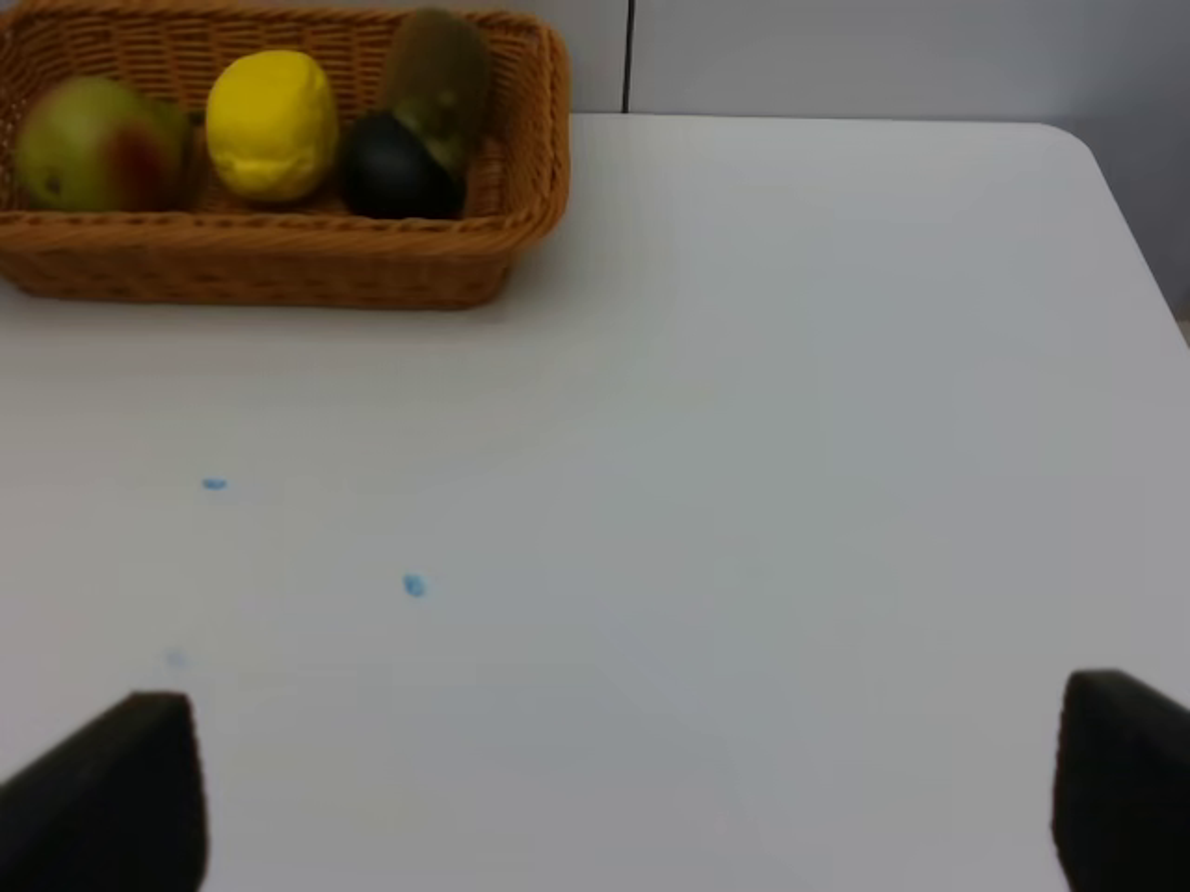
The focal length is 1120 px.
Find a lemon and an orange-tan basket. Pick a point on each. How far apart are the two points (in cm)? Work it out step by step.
Lemon: pixel (270, 106), depth: about 53.8 cm
Orange-tan basket: pixel (209, 251), depth: about 48.8 cm
Offset in the image plane: about 7.9 cm
Depth offset = 53.8 - 48.8 = 5.0 cm
Distance = sqrt(offset in the image plane^2 + depth offset^2) = sqrt(7.9^2 + 5.0^2) = 9.3 cm
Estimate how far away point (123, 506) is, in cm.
46.1
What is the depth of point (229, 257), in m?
0.503
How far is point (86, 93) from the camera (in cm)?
52.0
